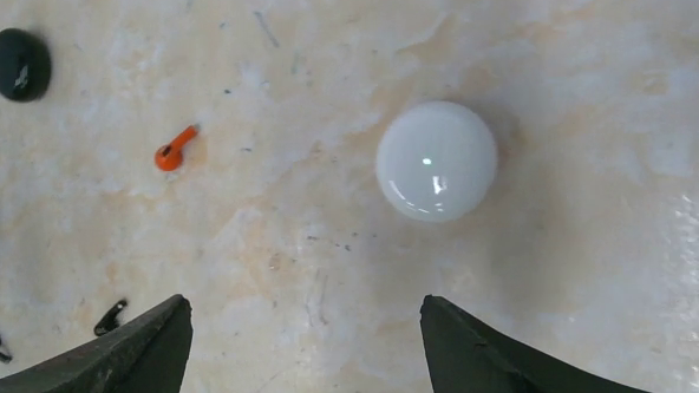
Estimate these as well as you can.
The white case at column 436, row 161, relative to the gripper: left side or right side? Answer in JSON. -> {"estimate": "right"}
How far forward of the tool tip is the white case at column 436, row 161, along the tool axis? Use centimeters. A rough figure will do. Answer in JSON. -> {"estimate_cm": 6}
